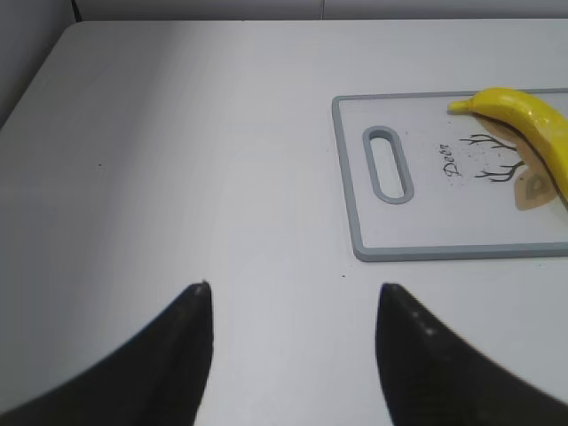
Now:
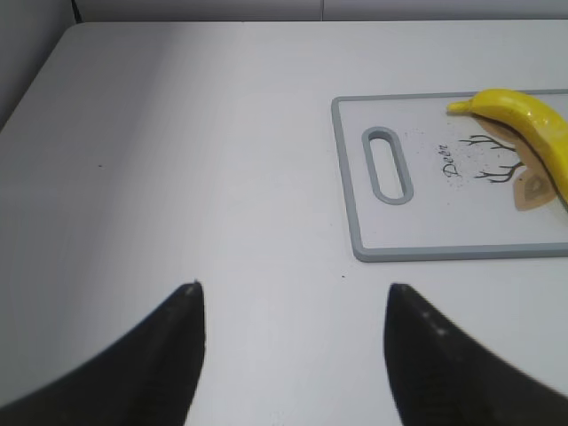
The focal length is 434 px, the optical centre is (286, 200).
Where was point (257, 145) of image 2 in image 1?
[258, 145]
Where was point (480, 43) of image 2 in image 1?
[481, 42]
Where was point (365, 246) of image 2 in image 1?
[365, 245]
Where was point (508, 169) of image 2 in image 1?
[509, 168]
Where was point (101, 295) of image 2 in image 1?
[101, 294]
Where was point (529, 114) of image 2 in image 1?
[530, 113]
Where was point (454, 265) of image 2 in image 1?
[455, 265]
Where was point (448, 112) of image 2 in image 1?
[449, 111]
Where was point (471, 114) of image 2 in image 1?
[472, 113]
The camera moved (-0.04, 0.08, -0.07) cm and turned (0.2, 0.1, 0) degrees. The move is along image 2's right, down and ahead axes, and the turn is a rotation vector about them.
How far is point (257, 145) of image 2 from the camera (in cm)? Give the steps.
Same point in image 1: (258, 145)
Lens distortion: small
Corrected for the turn = (258, 145) rotated by (-0.2, -0.1, 0) degrees = (257, 147)
Parallax in y = 147 - 145 = 2 px, too small to triangulate
Depth by eye ≈ 48.8 cm
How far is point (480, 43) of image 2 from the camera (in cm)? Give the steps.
Same point in image 1: (481, 42)
Lens distortion: small
Corrected for the turn = (481, 42) rotated by (-0.2, -0.1, 0) degrees = (480, 44)
Parallax in y = 44 - 43 = 1 px, too small to triangulate
Depth by eye ≈ 60.7 cm
